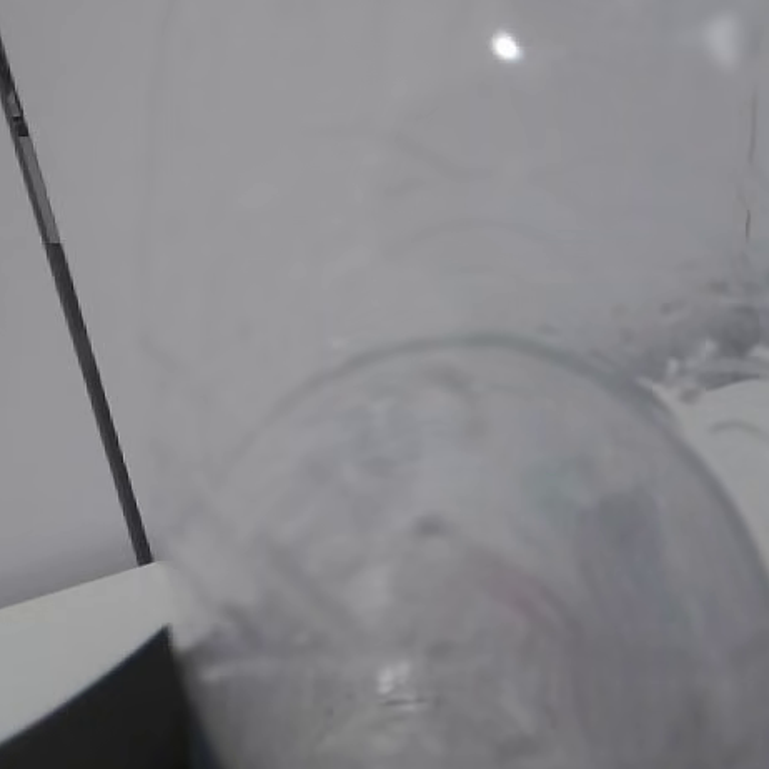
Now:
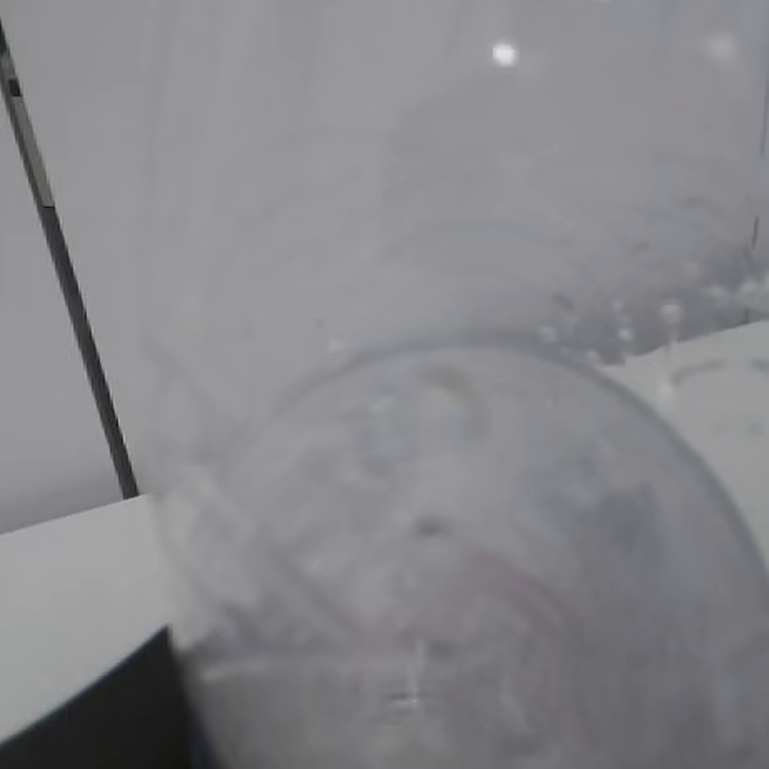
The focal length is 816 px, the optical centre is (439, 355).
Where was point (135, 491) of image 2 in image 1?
[150, 558]
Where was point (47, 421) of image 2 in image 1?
[66, 496]
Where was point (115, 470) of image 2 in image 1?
[131, 539]
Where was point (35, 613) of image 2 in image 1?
[58, 687]
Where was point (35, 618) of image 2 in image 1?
[58, 692]
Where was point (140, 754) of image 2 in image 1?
on the gripper
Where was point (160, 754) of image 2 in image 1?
on the gripper
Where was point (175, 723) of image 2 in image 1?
on the gripper
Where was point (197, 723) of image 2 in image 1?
on the gripper
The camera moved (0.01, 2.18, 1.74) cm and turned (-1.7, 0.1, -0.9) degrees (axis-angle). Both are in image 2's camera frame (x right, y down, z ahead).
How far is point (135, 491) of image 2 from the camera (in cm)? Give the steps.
In image 1: (150, 558)
Lens distortion: small
Corrected for the turn = (150, 558) rotated by (1.7, -0.1, 0.9) degrees = (147, 528)
Parallax in y = 528 - 491 = 37 px
Pixels from centre = 528 - 355 = 173 px
Depth = (focal length × move down - pixels from centre × move ahead) / parallax = (816 × 2.18 - 173 × 1.74) / 37 = (1778.88 - 301.02) / 37 = 1477.86 / 37 = 39.9 cm
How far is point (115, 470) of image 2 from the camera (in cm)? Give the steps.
In image 1: (131, 539)
Lens distortion: small
Corrected for the turn = (131, 539) rotated by (1.7, -0.1, 0.9) degrees = (129, 509)
Parallax in y = 509 - 470 = 39 px
Pixels from centre = 509 - 355 = 154 px
Depth = (focal length × move down - pixels from centre × move ahead) / parallax = (816 × 2.18 - 154 × 1.74) / 39 = (1778.88 - 267.96) / 39 = 1510.92 / 39 = 38.7 cm
